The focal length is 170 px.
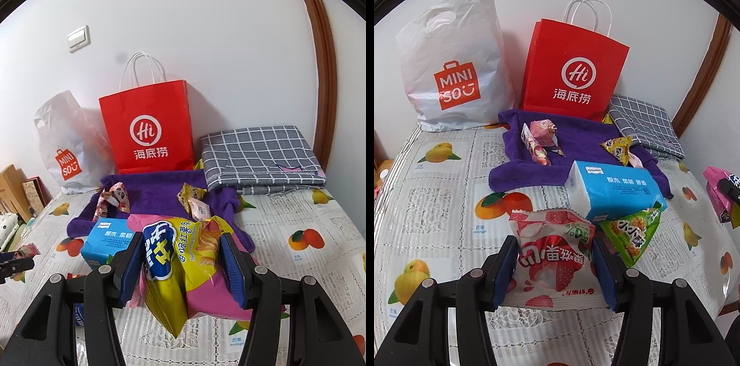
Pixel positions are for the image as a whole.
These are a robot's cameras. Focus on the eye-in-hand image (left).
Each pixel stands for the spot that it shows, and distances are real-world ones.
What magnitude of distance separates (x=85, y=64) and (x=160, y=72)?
10.45 inches

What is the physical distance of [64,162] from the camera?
1.502 feet

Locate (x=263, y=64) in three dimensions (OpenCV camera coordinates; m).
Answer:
(0.245, -0.366, 0.398)

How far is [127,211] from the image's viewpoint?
39.1 centimetres

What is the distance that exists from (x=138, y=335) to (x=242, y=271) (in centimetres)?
20.2

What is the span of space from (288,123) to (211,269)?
1.915 ft

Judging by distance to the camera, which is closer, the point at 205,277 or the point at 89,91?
the point at 205,277

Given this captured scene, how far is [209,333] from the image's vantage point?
0.508 ft

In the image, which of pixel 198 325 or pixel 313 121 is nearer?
pixel 198 325

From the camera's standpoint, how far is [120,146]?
18.04 inches

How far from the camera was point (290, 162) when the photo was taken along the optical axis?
0.419m

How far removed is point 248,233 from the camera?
0.971 ft

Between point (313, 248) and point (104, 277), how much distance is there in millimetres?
327

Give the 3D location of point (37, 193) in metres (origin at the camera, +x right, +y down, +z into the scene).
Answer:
(-0.761, 0.040, 0.668)

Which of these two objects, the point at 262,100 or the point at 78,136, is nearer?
the point at 78,136

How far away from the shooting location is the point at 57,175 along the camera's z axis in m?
0.476

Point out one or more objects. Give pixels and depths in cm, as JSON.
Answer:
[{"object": "yellow sweet-potato snack bag", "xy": [180, 264], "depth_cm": 9.3}, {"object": "pink packet", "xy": [213, 293], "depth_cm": 8.1}]

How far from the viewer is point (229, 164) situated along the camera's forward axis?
0.419m
